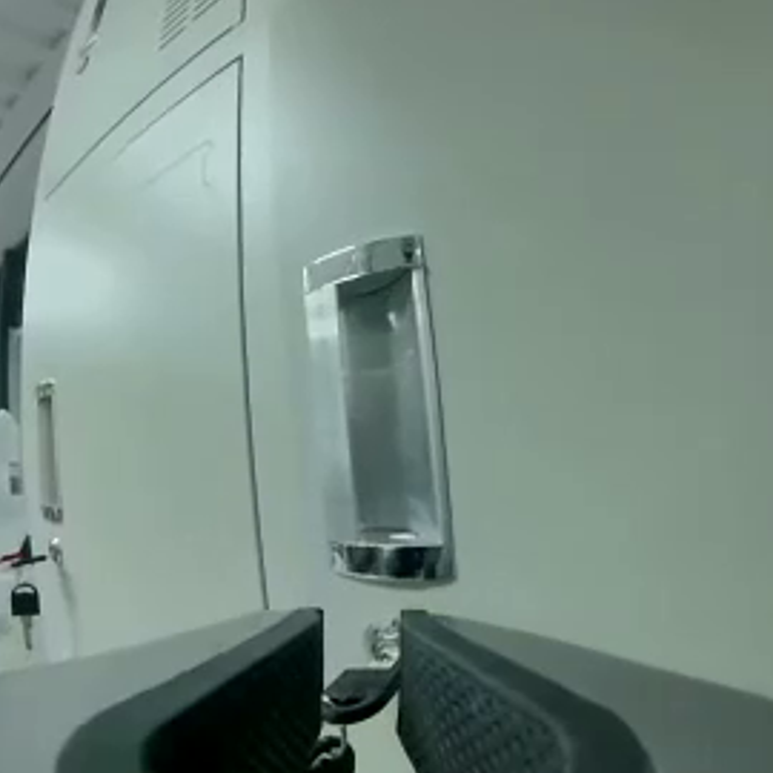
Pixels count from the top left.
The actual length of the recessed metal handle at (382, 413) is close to 0.116 meters.
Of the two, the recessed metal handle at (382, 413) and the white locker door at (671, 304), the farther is the recessed metal handle.
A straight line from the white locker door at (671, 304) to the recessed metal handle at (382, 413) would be 0.092 meters long.
